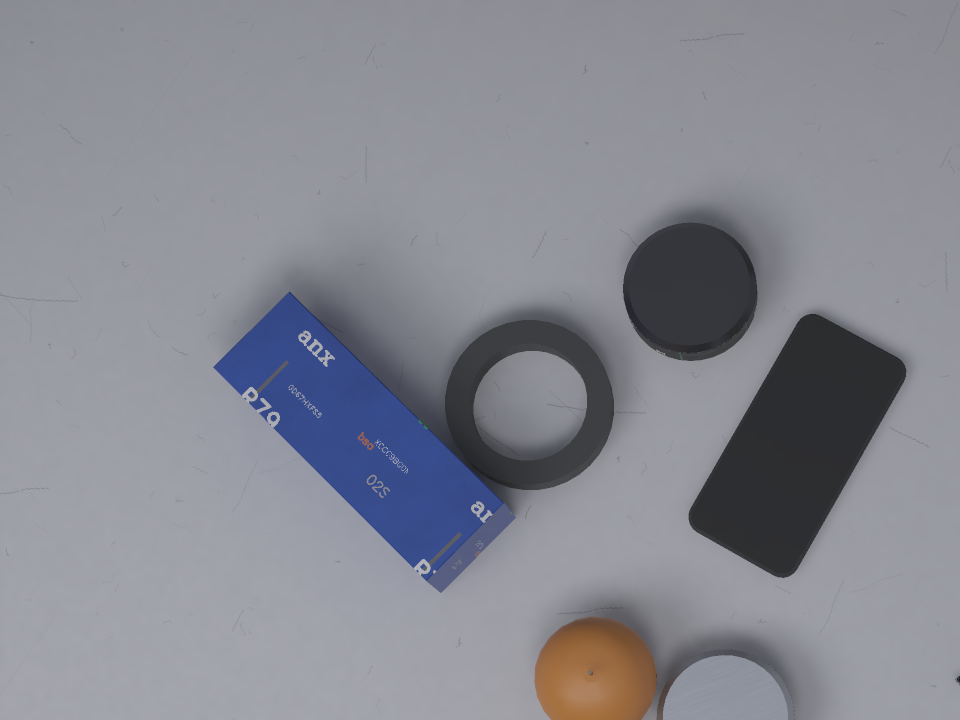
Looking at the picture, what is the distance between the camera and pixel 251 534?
5.891ft

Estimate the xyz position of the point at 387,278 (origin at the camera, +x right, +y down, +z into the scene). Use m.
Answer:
(-0.061, -0.054, 1.817)

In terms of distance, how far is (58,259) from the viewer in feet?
6.060

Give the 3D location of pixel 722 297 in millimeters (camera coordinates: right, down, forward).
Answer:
(154, -40, 1753)

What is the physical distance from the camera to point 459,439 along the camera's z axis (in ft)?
5.796

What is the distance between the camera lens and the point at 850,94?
180.4 centimetres

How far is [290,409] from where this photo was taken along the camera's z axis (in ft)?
5.698

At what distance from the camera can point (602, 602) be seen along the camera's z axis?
176.0cm

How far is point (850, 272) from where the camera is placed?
1.781 metres

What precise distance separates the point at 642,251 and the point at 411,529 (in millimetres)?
233

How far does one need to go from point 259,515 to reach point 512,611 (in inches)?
6.98

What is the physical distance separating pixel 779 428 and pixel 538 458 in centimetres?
15.6

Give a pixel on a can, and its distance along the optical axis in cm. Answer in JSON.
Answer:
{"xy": [690, 291], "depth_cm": 175.6}

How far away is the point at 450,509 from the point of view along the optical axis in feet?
5.618

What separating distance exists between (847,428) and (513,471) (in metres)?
0.214

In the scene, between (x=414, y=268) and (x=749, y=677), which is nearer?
(x=749, y=677)

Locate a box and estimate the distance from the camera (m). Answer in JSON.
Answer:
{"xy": [365, 442], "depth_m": 1.727}
